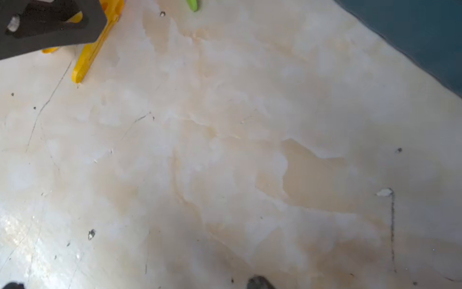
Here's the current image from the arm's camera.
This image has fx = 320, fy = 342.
Prompt: Camera-to-box at (386, 11) range? Use a full sentence.
Response: The box at (386, 11) has a depth from the camera of 7.0 in.

Prompt: What's the depth to the spot at pixel (240, 108)? Use a full sentence.
Response: The photo places the spot at pixel (240, 108) at a depth of 7.3 in.

Prompt: What is the distance between the camera and the spot at pixel (360, 140)? Use a full sentence.
Response: The z-distance from the camera to the spot at pixel (360, 140) is 7.5 in.

Prompt: Could you estimate how far the spot at pixel (131, 76) is from the camera? Use a full sentence.
Response: The distance from the camera to the spot at pixel (131, 76) is 7.1 in.

